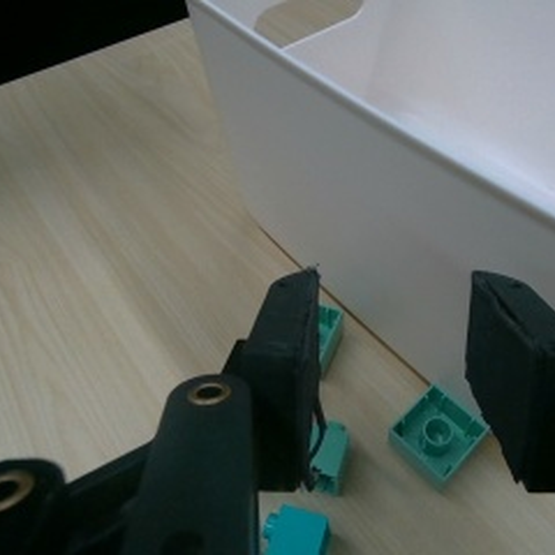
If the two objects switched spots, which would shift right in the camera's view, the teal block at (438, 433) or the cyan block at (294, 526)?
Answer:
the cyan block
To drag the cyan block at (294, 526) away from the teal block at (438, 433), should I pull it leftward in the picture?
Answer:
yes
